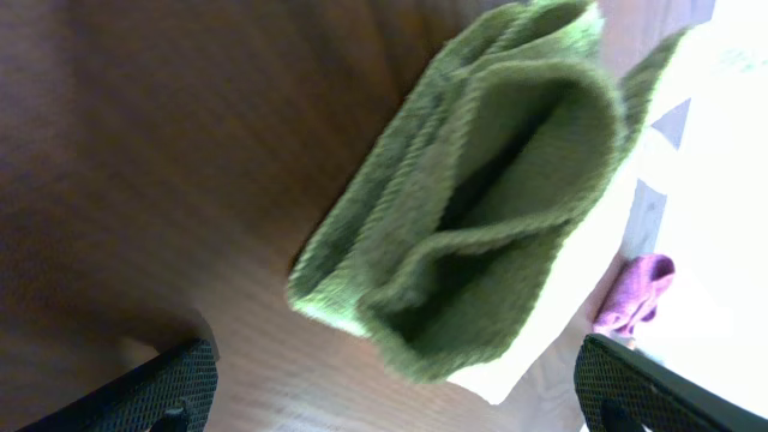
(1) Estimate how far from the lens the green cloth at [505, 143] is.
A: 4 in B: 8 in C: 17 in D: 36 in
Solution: A: 4 in
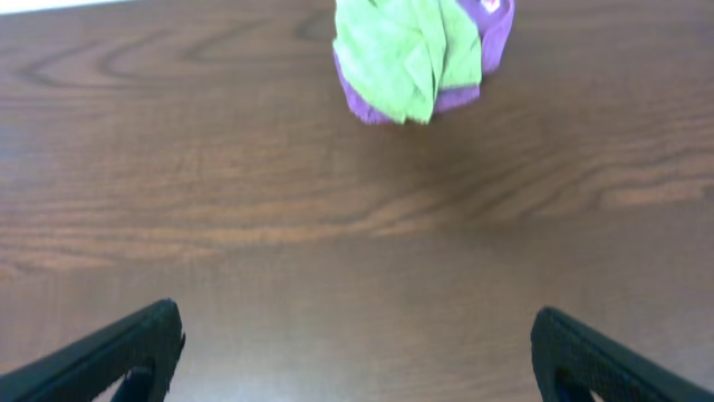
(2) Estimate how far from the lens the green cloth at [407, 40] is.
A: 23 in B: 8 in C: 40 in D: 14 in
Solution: D: 14 in
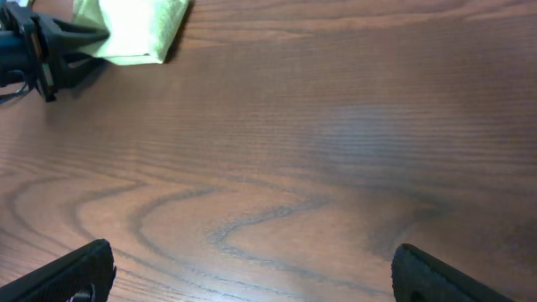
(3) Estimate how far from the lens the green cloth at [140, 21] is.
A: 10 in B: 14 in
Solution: B: 14 in
